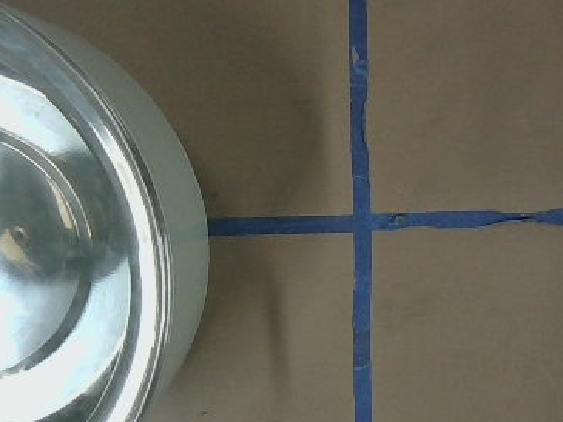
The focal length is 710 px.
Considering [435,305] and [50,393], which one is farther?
[435,305]

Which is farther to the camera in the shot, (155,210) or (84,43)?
(84,43)

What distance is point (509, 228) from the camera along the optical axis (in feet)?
1.31

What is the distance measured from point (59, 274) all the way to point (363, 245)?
0.536ft

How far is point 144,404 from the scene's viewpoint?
0.28 metres

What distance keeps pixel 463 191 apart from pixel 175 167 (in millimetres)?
163

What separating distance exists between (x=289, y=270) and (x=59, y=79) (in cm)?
18.0

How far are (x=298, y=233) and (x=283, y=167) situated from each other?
3.8 cm

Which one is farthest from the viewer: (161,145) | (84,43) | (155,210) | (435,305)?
(435,305)

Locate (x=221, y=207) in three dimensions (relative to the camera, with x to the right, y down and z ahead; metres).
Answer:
(-0.034, -0.002, 0.399)

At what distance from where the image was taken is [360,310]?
1.323ft

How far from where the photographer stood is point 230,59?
392mm

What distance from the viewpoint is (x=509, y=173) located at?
1.303 ft

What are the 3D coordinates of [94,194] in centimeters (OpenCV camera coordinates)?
(-9.1, -0.8, 35.1)

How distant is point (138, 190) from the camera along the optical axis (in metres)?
0.27

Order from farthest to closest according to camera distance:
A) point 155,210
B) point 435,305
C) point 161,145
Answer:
point 435,305 → point 161,145 → point 155,210

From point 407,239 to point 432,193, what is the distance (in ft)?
0.10

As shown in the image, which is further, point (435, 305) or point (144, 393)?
point (435, 305)

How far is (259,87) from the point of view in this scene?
1.291 feet

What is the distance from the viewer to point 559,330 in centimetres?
40.4

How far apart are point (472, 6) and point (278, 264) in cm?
17.6

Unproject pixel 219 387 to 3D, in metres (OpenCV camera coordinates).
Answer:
(-0.035, 0.102, 0.407)

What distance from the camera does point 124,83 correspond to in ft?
1.19
